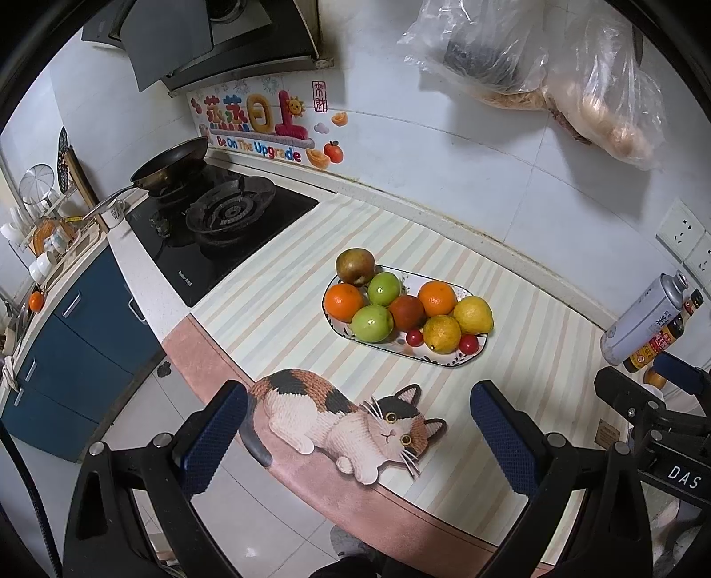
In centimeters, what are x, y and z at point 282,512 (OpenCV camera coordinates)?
(-31.1, 86.6, 85.0)

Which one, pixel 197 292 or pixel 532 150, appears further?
pixel 197 292

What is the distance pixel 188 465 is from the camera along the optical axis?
0.060m

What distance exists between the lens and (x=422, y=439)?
1.132 ft

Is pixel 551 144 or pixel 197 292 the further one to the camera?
pixel 197 292

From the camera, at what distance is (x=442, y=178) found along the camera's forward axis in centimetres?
49.0

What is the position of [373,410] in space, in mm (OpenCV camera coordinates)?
(23, 156, 374)

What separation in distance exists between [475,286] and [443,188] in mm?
208

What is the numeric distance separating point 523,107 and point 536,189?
159 mm

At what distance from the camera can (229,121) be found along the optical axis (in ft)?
2.376

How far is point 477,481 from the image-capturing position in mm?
299

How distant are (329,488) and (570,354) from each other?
0.482 m

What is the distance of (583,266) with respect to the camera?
1.298 ft

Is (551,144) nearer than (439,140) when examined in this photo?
Yes

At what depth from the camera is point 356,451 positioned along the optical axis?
33.8 cm

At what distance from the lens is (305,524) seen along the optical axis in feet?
2.703

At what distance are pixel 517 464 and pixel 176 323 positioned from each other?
1.890 feet

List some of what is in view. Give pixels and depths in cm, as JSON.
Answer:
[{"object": "frying pan", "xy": [171, 166], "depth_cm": 62.3}, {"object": "black gas stove", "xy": [221, 221], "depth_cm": 59.5}]
